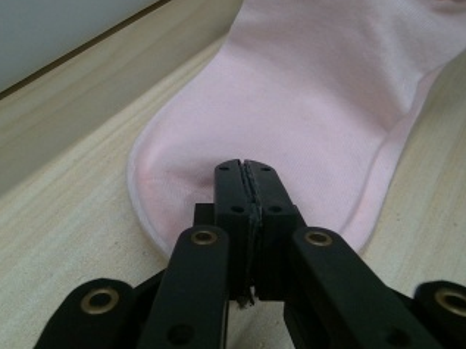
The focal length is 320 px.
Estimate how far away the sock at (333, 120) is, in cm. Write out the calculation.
True span ~ 9.2 cm
Edges: (219, 51), (396, 159)
Span in pixels = sqrt((396 - 219)**2 + (159 - 51)**2) = 207 px
Depth = focal length * true span / span in pixels = 320 * 9.2 / 207 = 14.2 cm
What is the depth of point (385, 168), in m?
0.129
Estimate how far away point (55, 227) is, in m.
0.110
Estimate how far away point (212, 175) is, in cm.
10.4
